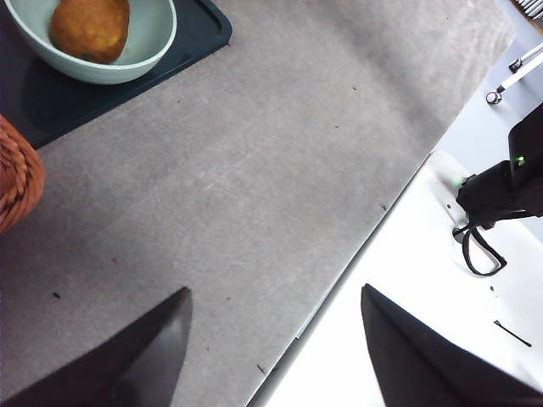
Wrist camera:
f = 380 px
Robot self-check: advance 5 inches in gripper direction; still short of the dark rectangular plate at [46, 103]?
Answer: Yes.
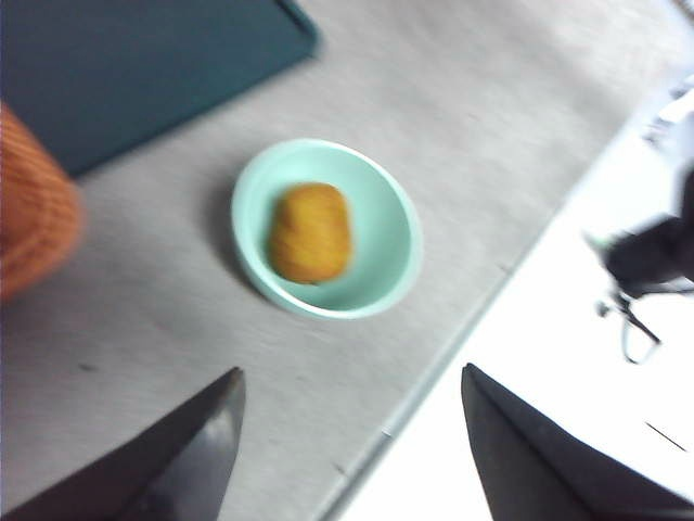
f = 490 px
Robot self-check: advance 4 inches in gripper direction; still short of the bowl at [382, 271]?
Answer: Yes.
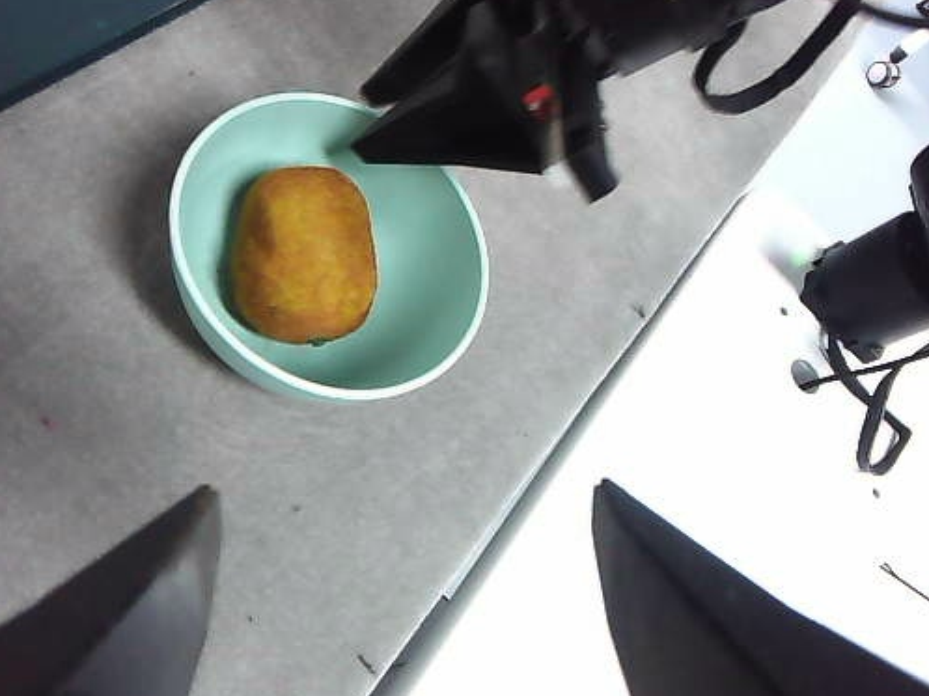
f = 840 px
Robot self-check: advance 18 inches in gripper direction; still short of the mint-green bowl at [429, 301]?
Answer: No.
